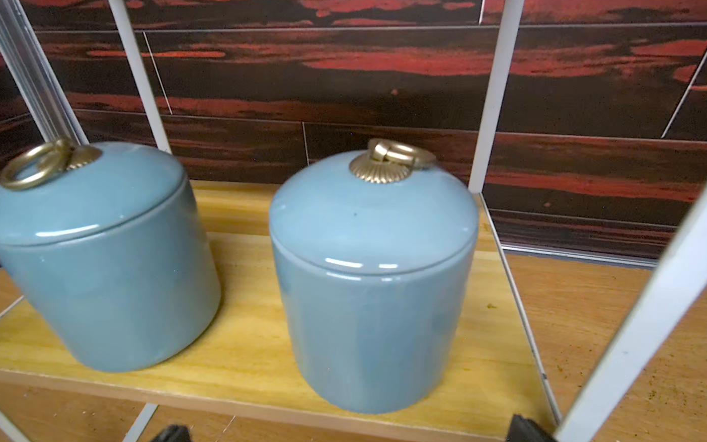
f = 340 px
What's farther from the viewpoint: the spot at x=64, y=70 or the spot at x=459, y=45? spot at x=64, y=70
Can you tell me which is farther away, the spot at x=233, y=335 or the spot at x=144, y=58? spot at x=144, y=58
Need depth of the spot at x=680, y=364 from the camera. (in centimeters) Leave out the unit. 34.2
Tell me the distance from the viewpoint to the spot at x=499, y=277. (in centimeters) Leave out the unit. 20.9
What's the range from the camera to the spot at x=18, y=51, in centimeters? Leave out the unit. 51.2
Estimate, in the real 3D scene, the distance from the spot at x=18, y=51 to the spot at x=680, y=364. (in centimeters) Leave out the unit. 93.4
